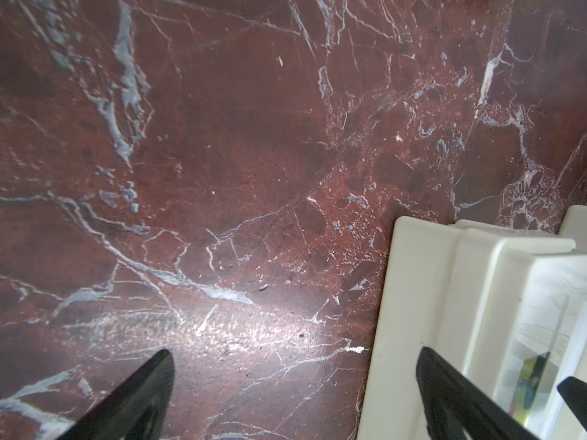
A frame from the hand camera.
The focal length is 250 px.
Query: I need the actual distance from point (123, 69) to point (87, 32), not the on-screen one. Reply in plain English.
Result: The vector from point (123, 69) to point (87, 32) has a length of 1.7cm.
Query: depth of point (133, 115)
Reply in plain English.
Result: Looking through the camera, point (133, 115) is about 12.1cm away.
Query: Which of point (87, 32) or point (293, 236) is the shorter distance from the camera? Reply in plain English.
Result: Between point (87, 32) and point (293, 236), the one more in the foreground is point (87, 32).
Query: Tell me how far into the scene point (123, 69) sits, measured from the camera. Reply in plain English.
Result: Point (123, 69) is at a depth of 11.6cm.
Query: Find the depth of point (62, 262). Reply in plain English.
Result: Point (62, 262) sits 12.2cm from the camera.
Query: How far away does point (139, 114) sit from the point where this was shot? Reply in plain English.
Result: The estimated depth of point (139, 114) from the camera is 12.2cm.
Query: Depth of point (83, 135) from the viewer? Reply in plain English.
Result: The depth of point (83, 135) is 11.6cm.
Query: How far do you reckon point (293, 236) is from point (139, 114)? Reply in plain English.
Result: Point (293, 236) and point (139, 114) are 10.7cm apart.
